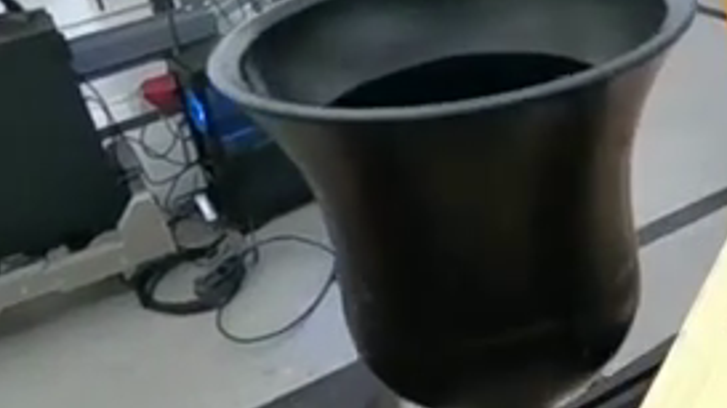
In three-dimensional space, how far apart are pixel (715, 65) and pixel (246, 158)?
163 cm.
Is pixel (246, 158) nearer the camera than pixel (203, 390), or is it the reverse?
Pixel (203, 390).
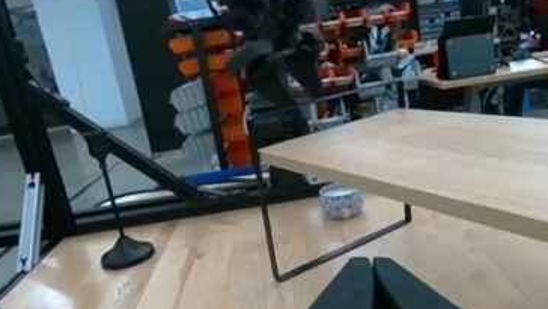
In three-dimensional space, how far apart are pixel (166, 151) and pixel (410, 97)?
232 cm.
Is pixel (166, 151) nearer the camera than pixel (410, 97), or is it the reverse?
Pixel (410, 97).
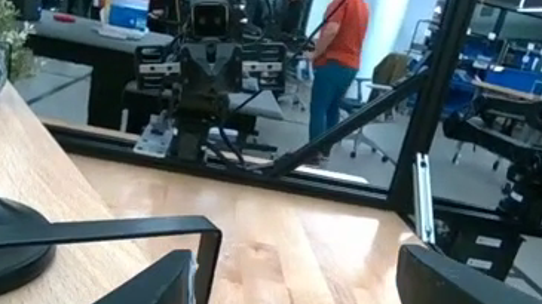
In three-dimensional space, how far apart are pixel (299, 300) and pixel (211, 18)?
35 cm.
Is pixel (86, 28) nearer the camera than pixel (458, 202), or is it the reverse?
Pixel (458, 202).
